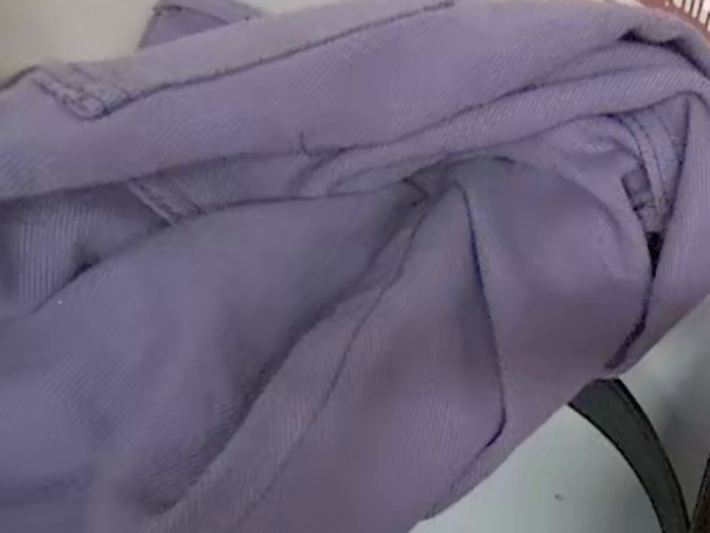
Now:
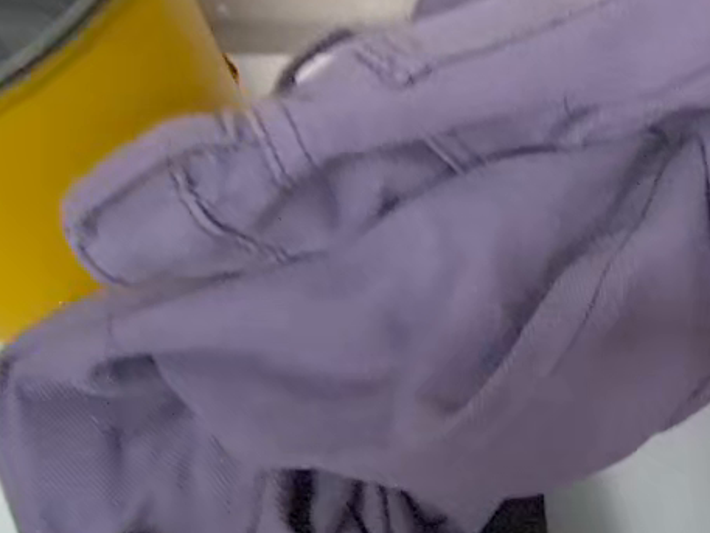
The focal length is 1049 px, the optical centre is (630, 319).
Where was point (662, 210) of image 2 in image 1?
[420, 267]
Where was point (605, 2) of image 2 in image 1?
[347, 33]
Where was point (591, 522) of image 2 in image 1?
out of view
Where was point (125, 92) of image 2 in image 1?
out of view
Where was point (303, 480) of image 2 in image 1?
out of view
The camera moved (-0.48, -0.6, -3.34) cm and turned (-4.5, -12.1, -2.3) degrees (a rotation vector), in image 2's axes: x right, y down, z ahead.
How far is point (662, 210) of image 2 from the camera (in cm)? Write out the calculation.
Match in image 1: (420, 267)
Lens distortion: small, but non-square pixels can throw off triangulation
Depth by eye ≈ 31.8 cm
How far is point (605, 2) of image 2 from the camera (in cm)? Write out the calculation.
Match in image 1: (347, 33)
Lens distortion: small, but non-square pixels can throw off triangulation
Depth by eye ≈ 31.9 cm
